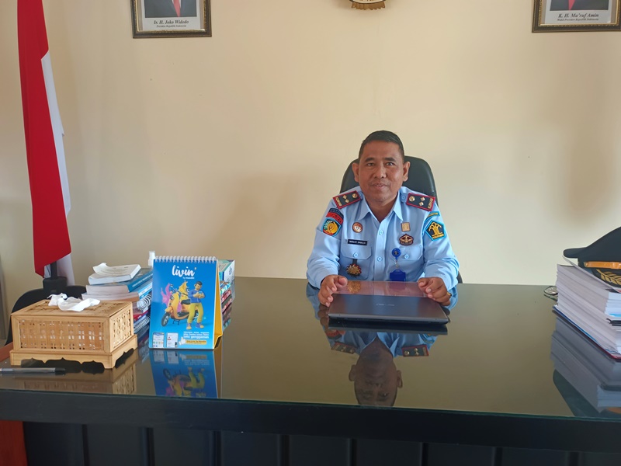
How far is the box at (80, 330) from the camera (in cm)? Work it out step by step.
Edge pixels: (13, 336), (137, 338)
Physical size ≈ 25.9 cm
Apparent size = √((137 − 13)² + (338 − 336)²) = 124 px
Focal length ≈ 450 px
Distance from the camera = focal length × physical size ÷ apparent size = 450 × 25.9 ÷ 124 = 94.0 cm
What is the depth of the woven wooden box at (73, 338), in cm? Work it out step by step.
Edge pixels: (12, 336), (137, 338)
Physical size ≈ 25.9 cm
Apparent size = √((137 − 12)² + (338 − 336)²) = 125 px
Distance from the camera = focal length × physical size ÷ apparent size = 450 × 25.9 ÷ 125 = 93.2 cm
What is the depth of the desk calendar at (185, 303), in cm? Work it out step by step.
Edge pixels: (185, 256), (185, 349)
Physical size ≈ 21.1 cm
Apparent size = 349 − 256 = 93 px
Distance from the camera = focal length × physical size ÷ apparent size = 450 × 21.1 ÷ 93 = 102.1 cm
